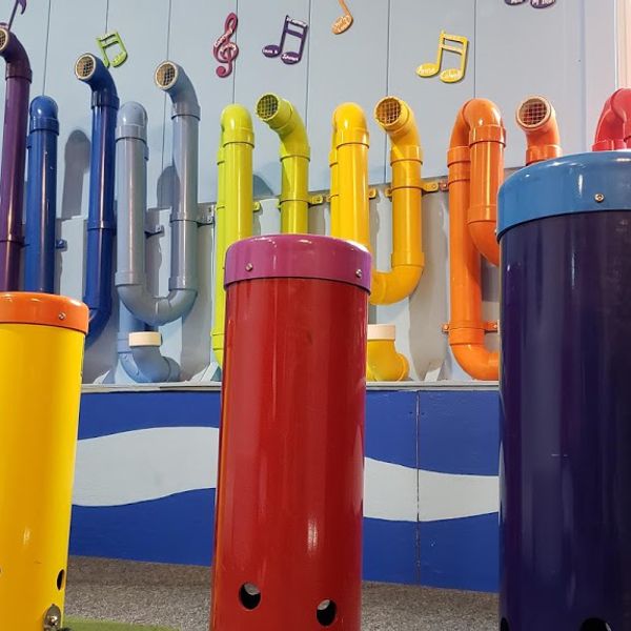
Q: Determine the length of the blue wall-mounted pipe @ 100,192. Answer in a sentence.
A: The longest visible dimension of the blue wall-mounted pipe @ 100,192 is 0.77 m.
Q: Determine the length of the gray wall-mounted pipe @ 139,196. Answer in a sentence.
A: The longest visible dimension of the gray wall-mounted pipe @ 139,196 is 0.71 m.
Q: Determine the length of the screw on drum lid @ 299,260. Answer in a sentence.
A: The longest visible dimension of the screw on drum lid @ 299,260 is 0.23 m.
Q: Determine the length of the orange wall-mounted pipe @ 472,229. Answer in a sentence.
A: The longest visible dimension of the orange wall-mounted pipe @ 472,229 is 0.66 m.
Q: Is the gray wall-mounted pipe @ 139,196 more than 0.5 m in width? Yes or no?
A: no
